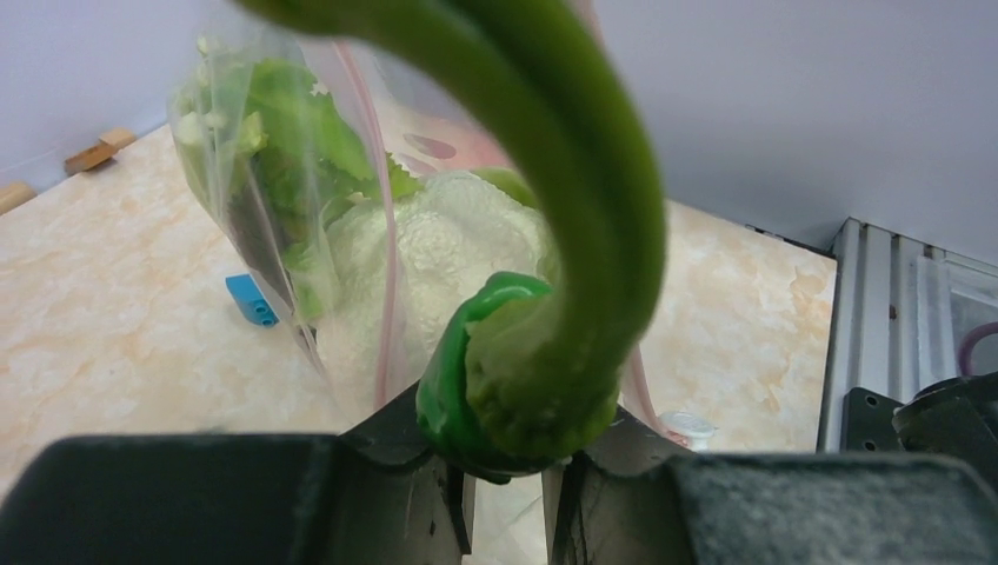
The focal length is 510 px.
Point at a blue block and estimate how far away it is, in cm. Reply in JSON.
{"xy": [247, 303], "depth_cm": 38.0}
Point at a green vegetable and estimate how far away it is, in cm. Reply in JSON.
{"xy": [507, 52], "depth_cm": 4.5}
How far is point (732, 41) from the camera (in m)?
0.465
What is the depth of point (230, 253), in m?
0.448
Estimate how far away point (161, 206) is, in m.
0.480
